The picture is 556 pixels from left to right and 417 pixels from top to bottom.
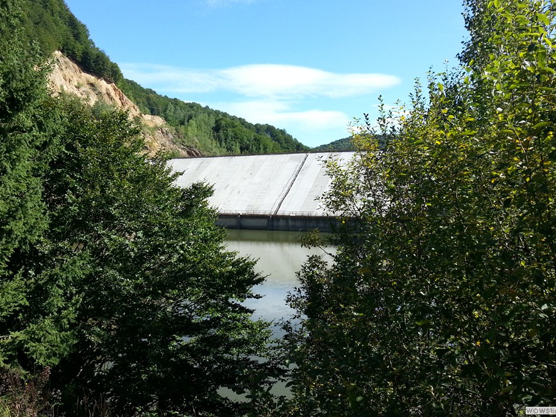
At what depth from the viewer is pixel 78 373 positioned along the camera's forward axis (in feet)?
28.2

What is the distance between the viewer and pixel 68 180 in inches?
372

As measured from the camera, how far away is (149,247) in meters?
9.62

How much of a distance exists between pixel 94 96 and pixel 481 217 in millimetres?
74381

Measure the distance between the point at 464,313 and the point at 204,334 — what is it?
6143mm

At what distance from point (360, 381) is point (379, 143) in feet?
12.9

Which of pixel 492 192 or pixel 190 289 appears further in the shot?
pixel 190 289

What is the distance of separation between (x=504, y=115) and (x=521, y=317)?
1.31 meters

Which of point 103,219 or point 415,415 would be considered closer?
point 415,415

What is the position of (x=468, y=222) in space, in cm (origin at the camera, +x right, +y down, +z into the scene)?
(134, 10, 305)

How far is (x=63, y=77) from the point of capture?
206 feet

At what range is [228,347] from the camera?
813cm

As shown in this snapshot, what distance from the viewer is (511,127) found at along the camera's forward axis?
2.54 meters

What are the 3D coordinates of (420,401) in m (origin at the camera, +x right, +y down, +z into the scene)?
(1.09, 1.47, 3.31)

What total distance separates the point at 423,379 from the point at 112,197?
826 centimetres

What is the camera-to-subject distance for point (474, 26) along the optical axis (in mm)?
15087

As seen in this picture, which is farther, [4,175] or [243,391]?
[4,175]

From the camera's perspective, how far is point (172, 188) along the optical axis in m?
12.8

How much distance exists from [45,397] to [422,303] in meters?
6.17

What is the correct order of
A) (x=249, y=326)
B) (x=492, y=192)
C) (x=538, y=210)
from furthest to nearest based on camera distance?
(x=249, y=326), (x=492, y=192), (x=538, y=210)

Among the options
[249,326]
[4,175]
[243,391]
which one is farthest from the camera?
[249,326]

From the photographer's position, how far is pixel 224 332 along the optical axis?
27.2 ft

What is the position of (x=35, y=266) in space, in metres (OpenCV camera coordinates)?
(-4.66, 1.12, 8.32)
